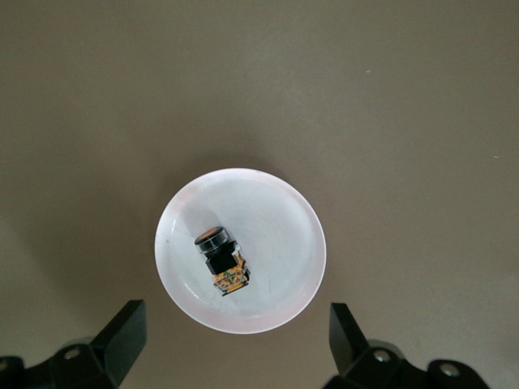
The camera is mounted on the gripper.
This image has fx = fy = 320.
Q1. Need the vertical delta between the gripper's pointing axis and the bare white plate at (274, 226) in end-effector coordinates. Measure in cm.
A1. Roughly 0.6 centimeters up.

Q2. Could you work out how far sideways the hand must move to line up with the bare white plate? Measure in cm.
A2. 2.7 centimeters right or so.

Q3. Report the distance the bare white plate lies ahead of the fingertips along the gripper's heading. Measure in cm.
A3. 18.0 centimeters.

